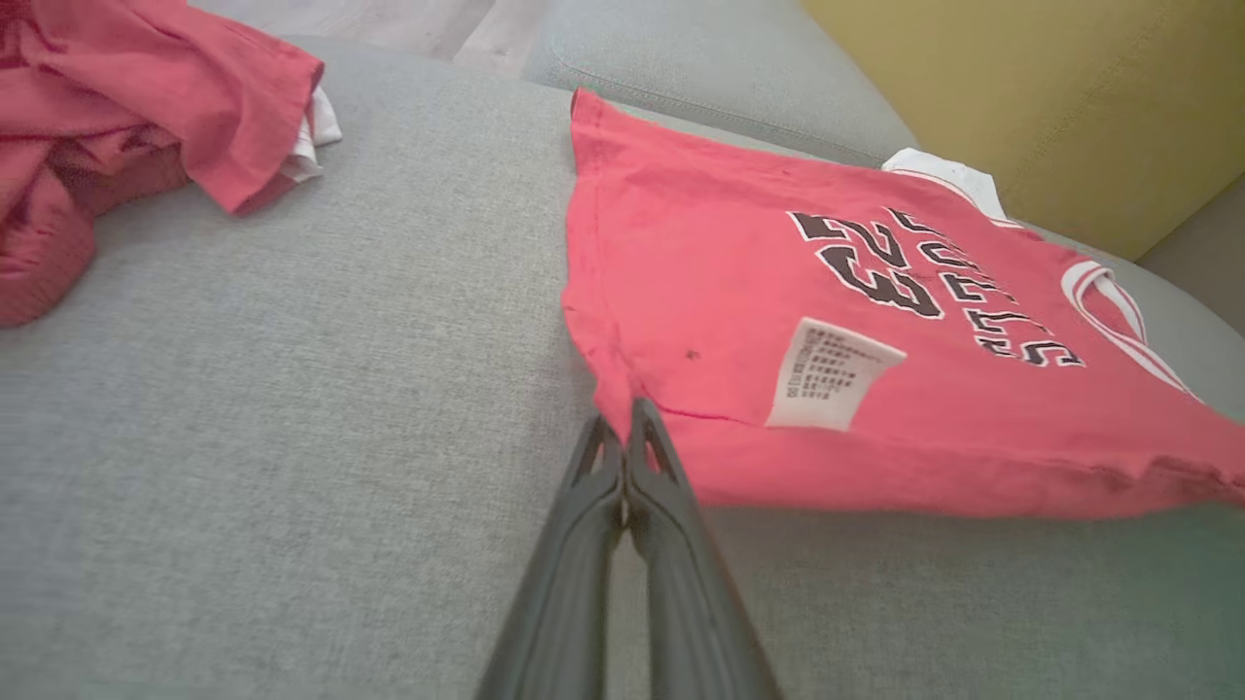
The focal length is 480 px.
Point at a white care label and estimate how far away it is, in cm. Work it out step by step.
Position in the image: (831, 373)
Edges: (820, 427), (853, 331)
Span in the image = √((853 − 820)² + (427 − 331)²) = 102 px
Real span ≈ 2.7 cm
Depth = focal length × real span / span in the image = 480 × 2.7 / 102 = 12.7 cm
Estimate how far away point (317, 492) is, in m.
0.155
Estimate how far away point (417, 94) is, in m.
0.322
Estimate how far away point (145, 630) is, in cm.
12.6
